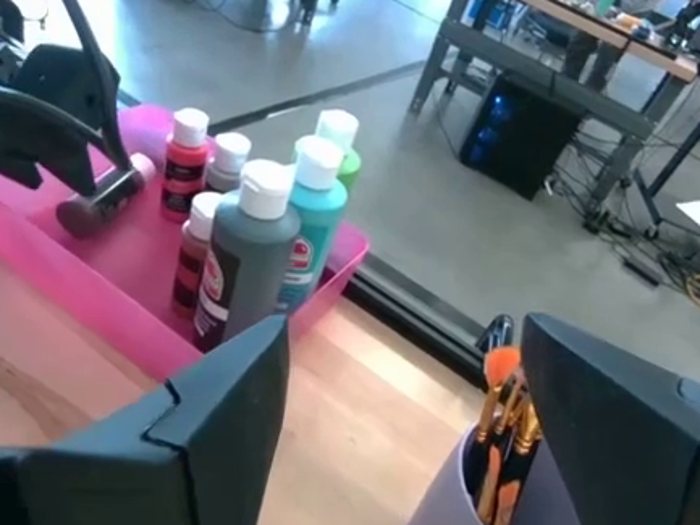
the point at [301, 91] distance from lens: 283 centimeters
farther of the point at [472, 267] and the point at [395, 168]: The point at [395, 168]
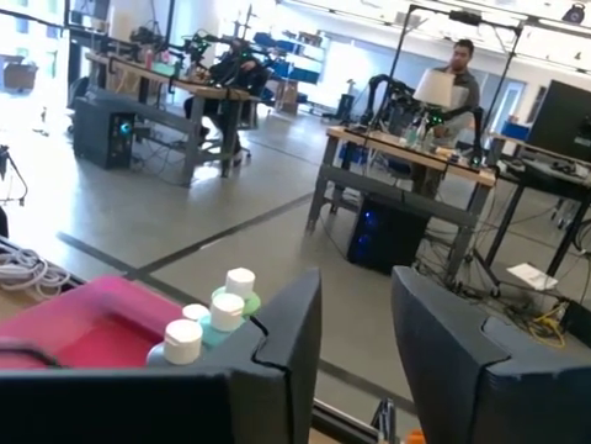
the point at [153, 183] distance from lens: 346 centimeters
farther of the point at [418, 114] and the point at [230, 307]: The point at [418, 114]
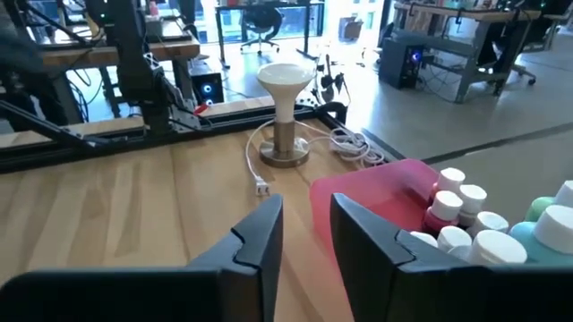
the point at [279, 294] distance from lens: 33 centimeters
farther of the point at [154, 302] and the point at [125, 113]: The point at [125, 113]
